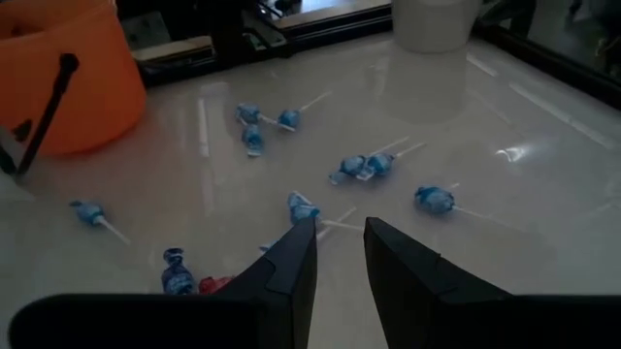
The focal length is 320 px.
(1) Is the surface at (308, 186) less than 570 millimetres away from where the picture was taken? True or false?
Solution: true
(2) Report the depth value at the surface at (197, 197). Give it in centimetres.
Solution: about 29.9 centimetres
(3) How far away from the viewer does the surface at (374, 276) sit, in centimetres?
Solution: about 9.3 centimetres
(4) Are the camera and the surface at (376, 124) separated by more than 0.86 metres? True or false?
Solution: false
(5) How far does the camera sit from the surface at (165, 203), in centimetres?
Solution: about 29.8 centimetres
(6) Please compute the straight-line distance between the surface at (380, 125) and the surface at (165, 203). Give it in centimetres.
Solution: about 23.4 centimetres
